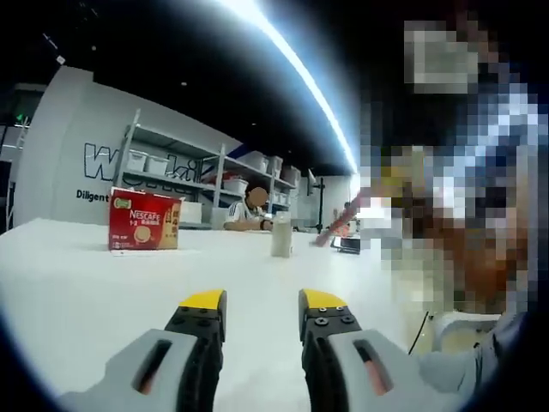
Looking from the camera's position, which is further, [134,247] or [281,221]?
[281,221]

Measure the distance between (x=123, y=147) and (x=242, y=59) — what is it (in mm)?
1990

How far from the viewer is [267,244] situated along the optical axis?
0.961 metres

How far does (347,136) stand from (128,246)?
401.6 cm

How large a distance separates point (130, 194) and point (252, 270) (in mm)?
404

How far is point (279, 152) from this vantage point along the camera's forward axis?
4.629 meters

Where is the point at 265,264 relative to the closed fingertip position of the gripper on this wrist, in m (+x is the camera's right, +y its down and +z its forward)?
(-0.005, 0.115, 0.395)

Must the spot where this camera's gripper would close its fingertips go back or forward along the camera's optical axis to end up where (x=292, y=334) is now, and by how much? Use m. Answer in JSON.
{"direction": "forward", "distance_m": 0.055}

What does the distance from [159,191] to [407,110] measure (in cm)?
425.8

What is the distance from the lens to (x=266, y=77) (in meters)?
1.994

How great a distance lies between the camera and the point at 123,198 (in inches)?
15.08

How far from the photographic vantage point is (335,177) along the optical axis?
5241 millimetres

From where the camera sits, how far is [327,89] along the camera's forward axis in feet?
7.074

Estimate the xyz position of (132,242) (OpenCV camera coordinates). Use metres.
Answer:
(-0.393, 0.098, 0.412)

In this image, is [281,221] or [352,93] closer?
[281,221]

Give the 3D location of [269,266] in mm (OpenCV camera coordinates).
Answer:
(5, 167, 507)

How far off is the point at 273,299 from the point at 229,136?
3.979 metres

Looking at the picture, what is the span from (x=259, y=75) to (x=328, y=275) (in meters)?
2.492

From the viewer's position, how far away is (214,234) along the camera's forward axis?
1125mm

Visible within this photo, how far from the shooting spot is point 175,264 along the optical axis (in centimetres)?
39.1

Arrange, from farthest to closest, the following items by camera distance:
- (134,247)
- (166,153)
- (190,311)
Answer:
(166,153), (134,247), (190,311)

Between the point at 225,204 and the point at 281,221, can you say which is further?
the point at 225,204

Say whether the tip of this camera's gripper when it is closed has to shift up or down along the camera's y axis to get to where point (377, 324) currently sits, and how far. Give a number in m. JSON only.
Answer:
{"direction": "down", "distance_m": 0.112}

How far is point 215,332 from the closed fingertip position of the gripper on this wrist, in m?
0.063

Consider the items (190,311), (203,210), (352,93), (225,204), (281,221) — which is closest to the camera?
(190,311)

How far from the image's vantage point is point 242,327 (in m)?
0.188

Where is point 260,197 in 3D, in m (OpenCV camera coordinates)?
(-0.076, -0.106, 1.785)
